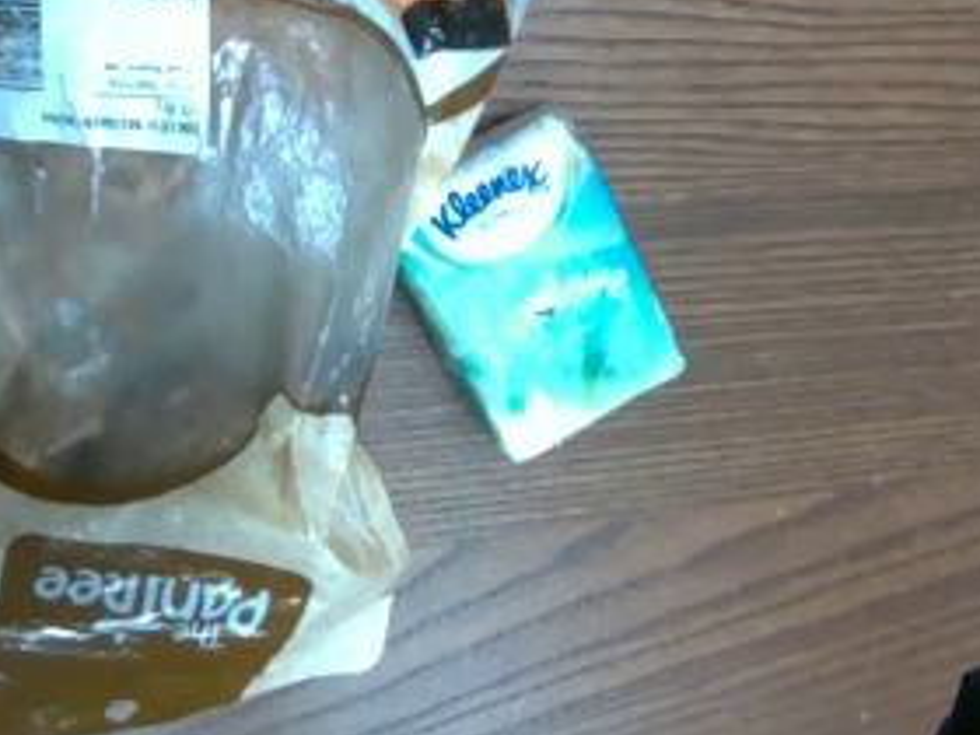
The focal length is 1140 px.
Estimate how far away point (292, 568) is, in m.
0.260
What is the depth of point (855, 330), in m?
0.334
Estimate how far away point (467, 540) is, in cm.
32.3
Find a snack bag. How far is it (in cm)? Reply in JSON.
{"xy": [169, 61], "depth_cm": 22.1}
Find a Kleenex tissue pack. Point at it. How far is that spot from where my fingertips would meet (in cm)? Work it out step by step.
Where the fingertips would meet: pixel (380, 717), depth: about 9.5 cm
Kleenex tissue pack: pixel (519, 264), depth: about 27.3 cm
Ahead = object depth - fingertip depth = 27.3 - 9.5 = 17.8 cm
Right of the fingertips: about 3.2 cm
Down from the fingertips: about -4.6 cm
Straight-line distance = sqrt(ahead^2 + right^2 + down^2) = sqrt(17.8^2 + 3.2^2 + (-4.6)^2) = 18.7 cm
